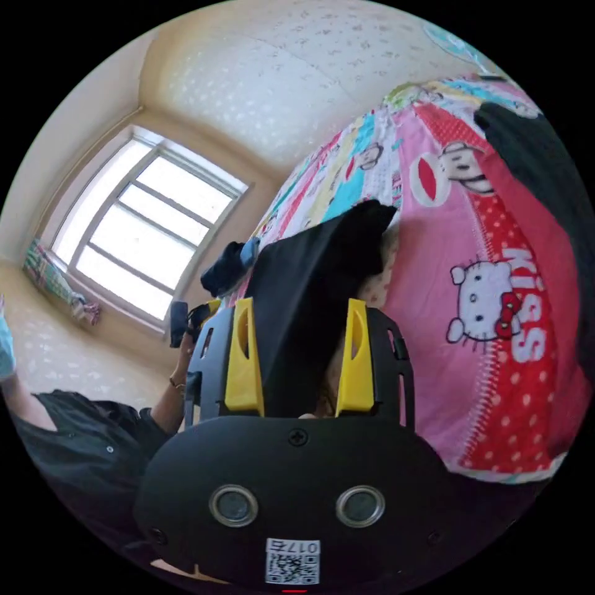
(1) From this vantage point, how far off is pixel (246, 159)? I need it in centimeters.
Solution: Approximately 158.0 cm.
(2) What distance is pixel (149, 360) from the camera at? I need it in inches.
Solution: Maybe 49.6 in.
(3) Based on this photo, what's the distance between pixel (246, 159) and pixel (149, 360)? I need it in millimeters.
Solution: Straight line: 2397 mm.
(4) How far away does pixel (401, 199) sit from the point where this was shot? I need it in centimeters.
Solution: Looks like 23.6 cm.
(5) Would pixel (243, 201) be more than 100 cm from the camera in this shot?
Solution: Yes.
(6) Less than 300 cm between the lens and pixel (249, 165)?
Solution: Yes.
